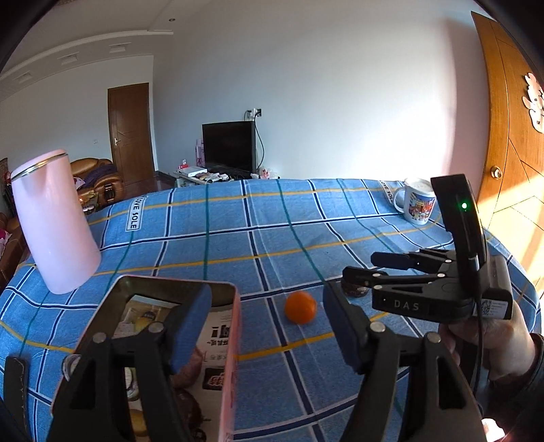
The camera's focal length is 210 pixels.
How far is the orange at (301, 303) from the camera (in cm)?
21.6
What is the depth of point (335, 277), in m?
0.272
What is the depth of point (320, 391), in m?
0.138
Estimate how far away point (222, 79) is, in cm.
166.4
